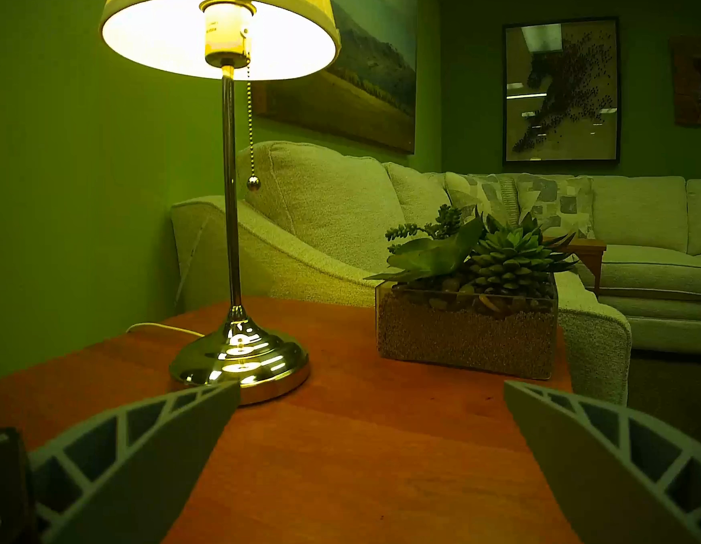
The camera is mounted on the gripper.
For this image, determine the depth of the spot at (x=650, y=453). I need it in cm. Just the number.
7

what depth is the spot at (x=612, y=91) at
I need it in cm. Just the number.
237

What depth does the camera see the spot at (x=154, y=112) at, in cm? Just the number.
91

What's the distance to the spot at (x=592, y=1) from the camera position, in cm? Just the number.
233

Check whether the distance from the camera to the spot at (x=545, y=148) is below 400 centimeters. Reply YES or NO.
YES

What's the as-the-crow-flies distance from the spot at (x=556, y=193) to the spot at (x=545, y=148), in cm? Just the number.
63

